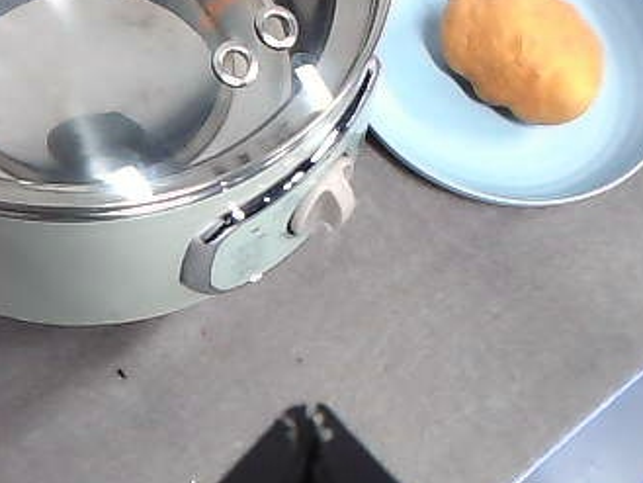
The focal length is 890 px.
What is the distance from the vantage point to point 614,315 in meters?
0.463

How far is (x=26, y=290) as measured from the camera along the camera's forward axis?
349mm

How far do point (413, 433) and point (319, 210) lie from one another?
12.8 centimetres

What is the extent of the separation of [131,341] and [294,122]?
152 millimetres

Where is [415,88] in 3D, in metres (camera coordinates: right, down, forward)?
(0.052, -0.084, 0.493)

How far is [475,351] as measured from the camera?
444 mm

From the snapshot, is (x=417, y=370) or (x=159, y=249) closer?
(x=159, y=249)

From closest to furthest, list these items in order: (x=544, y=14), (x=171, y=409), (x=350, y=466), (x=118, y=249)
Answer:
(x=350, y=466) < (x=118, y=249) < (x=171, y=409) < (x=544, y=14)

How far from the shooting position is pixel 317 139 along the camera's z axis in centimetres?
33.4

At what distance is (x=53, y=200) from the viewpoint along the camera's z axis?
0.292 meters

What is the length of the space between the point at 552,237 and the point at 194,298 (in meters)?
0.202

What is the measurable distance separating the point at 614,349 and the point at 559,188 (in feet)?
0.295

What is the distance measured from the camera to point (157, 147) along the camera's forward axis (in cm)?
40.0

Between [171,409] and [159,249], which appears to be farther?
[171,409]

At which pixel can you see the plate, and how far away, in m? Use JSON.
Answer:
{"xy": [604, 159], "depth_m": 0.493}

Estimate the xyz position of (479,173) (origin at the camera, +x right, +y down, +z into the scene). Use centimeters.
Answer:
(8.5, -3.7, 47.8)

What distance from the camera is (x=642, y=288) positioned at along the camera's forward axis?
472 millimetres

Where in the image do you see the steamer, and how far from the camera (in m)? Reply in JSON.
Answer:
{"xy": [38, 257], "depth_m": 0.320}

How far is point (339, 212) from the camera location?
36.2 centimetres
